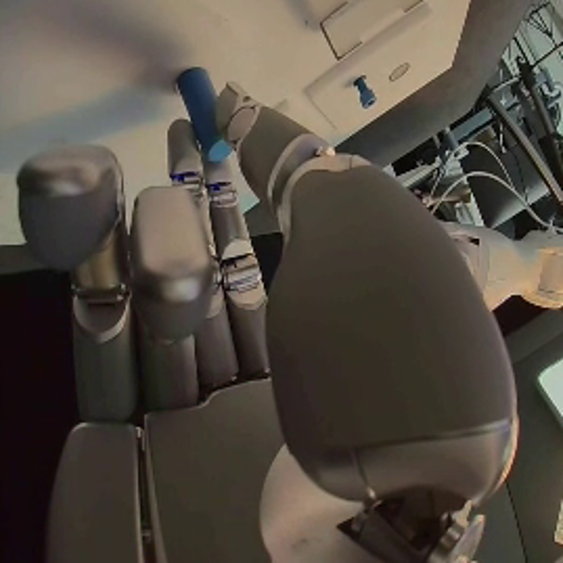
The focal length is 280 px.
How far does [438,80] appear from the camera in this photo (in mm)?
303

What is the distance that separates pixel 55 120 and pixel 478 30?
0.392 m

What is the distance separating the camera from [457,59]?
0.875 feet

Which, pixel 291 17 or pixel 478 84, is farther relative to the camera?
pixel 478 84

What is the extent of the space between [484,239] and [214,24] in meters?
0.410

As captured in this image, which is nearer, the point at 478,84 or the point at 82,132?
the point at 82,132

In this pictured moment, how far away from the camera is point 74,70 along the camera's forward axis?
0.282 ft

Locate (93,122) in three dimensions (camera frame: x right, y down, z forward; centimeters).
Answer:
(-10.0, -6.2, 11.8)

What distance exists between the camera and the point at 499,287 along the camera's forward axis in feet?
1.175

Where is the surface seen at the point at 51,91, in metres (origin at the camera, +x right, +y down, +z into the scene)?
(-0.103, -0.061, 0.087)

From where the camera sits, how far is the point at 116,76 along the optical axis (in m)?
0.102

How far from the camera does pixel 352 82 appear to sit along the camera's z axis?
20.4cm

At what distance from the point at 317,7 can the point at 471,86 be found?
1.570 ft

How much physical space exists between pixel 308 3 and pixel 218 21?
4.8 cm

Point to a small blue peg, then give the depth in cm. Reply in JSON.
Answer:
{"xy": [195, 107], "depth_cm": 11.4}

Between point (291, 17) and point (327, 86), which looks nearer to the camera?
point (291, 17)

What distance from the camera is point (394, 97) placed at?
274 mm

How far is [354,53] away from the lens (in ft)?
0.568
